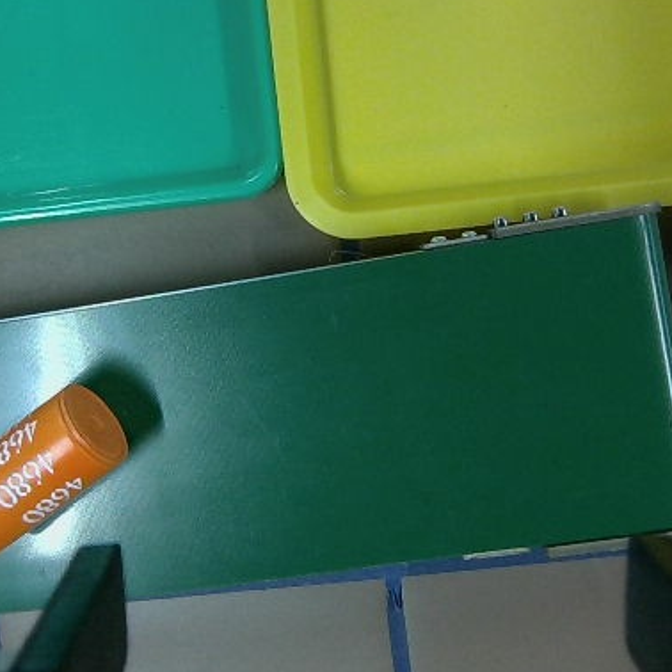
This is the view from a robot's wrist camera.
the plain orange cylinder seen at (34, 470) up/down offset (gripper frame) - down by 6.9 cm
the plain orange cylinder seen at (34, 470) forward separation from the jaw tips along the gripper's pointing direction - 23.1 cm
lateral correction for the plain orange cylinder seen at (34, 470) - left
